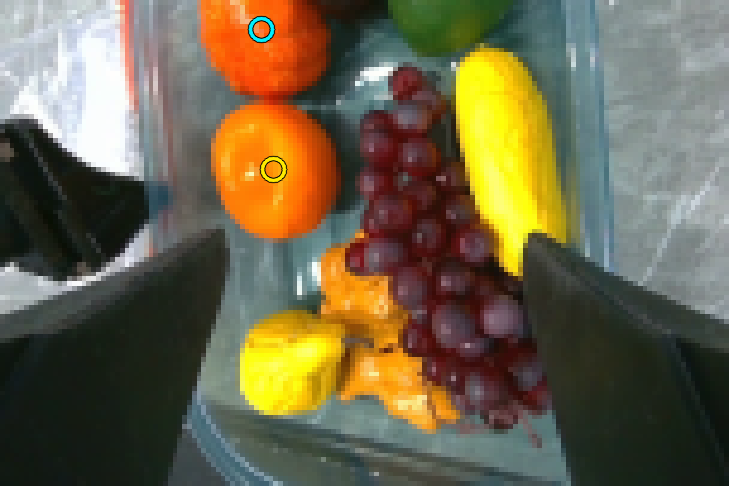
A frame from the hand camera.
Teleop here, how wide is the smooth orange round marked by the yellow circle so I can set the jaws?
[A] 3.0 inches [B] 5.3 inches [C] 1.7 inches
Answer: A
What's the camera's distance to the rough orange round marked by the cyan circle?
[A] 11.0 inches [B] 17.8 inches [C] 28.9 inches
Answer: A
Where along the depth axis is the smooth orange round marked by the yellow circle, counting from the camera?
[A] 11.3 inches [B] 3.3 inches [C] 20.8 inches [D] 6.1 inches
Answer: A
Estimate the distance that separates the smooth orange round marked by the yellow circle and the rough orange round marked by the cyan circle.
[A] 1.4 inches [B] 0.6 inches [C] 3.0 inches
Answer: C
